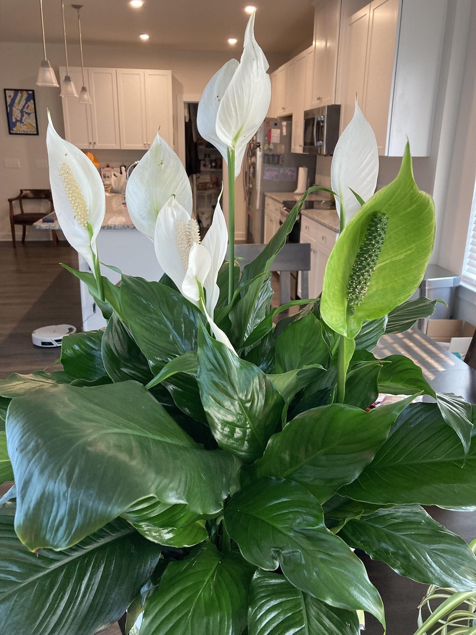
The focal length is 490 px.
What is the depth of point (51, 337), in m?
3.36
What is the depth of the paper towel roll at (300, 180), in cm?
539.1
